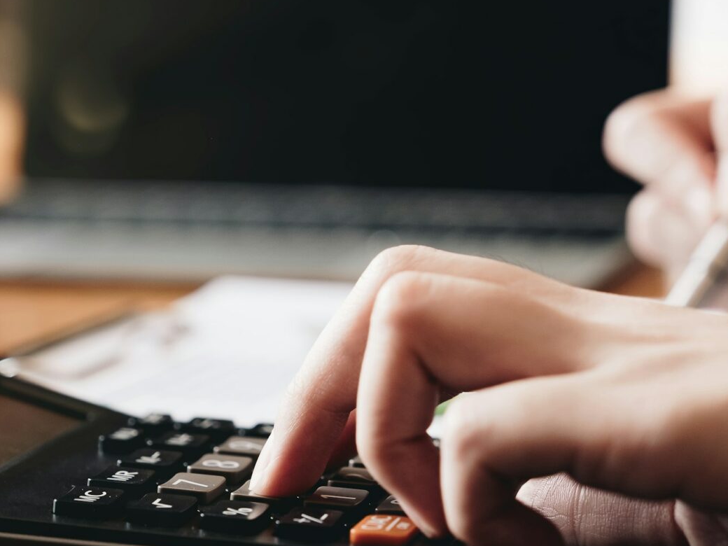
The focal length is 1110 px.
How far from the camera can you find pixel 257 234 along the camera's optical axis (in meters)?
0.89

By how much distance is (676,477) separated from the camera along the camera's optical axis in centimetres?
28

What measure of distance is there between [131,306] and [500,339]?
420mm

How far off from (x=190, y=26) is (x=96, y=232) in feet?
0.63

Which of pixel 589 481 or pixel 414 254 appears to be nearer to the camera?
pixel 589 481

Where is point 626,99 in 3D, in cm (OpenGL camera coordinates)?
(20, 13, -87)

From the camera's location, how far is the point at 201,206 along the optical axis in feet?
3.07

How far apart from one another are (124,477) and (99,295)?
17.5 inches

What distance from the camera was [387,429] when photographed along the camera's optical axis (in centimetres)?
31

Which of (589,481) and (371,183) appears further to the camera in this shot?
(371,183)

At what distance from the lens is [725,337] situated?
316mm

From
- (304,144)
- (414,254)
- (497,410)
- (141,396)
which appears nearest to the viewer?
(497,410)

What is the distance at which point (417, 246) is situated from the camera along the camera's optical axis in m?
0.36

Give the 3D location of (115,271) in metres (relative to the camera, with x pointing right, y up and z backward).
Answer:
(-0.17, 0.00, -0.79)

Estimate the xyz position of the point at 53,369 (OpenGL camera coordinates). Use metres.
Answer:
(-0.15, -0.05, -0.54)

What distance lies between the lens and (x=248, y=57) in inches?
36.6

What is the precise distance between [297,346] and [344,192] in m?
0.35

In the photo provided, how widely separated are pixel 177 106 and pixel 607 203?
14.4 inches

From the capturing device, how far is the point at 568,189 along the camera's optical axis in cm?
88

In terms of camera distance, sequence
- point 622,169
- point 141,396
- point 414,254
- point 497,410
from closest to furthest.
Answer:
1. point 497,410
2. point 414,254
3. point 141,396
4. point 622,169

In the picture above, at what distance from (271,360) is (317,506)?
244mm

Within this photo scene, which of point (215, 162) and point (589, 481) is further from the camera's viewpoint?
point (215, 162)

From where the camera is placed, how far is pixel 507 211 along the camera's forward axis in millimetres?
881
